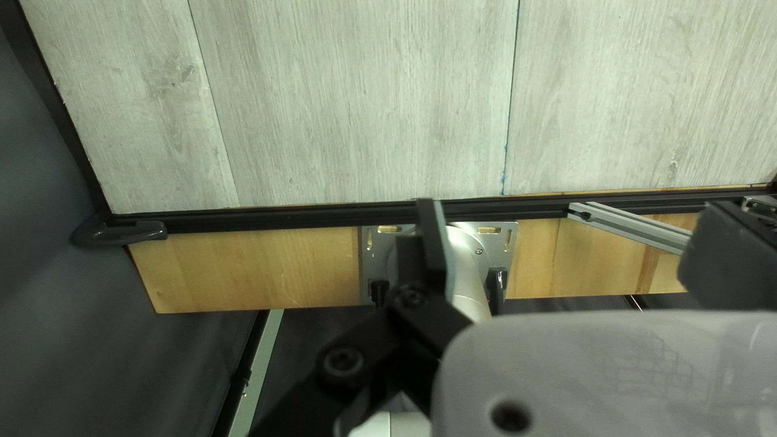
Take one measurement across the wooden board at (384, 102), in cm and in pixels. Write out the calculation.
Physical span ≈ 30.4 cm
Opposite edges: (215, 102), (509, 102)
Apparent span = 509 - 215 = 294 px
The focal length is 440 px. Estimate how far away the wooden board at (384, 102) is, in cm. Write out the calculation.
Distance = focal length × physical span / apparent span = 440 × 30.4 / 294 = 45.5 cm
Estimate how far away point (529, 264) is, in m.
0.55
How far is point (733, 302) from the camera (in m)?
0.13
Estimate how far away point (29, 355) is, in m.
0.42
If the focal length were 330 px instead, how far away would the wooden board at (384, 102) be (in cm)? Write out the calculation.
Distance = focal length × physical span / apparent span = 330 × 30.4 / 294 = 34.1 cm
